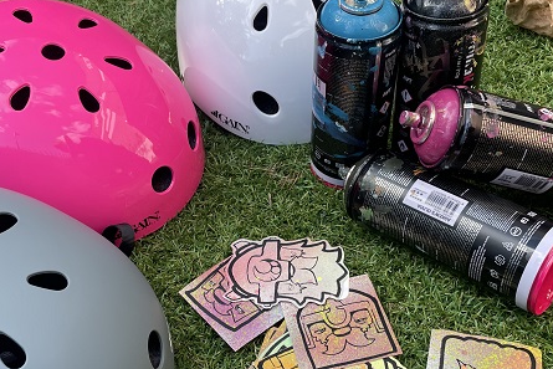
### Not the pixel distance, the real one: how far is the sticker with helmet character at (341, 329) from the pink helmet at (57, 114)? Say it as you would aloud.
Twenty-five centimetres

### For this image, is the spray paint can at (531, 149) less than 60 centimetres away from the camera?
No

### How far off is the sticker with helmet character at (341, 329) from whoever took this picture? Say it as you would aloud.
Seventy-eight centimetres

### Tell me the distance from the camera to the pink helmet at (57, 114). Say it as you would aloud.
Seventy-eight centimetres

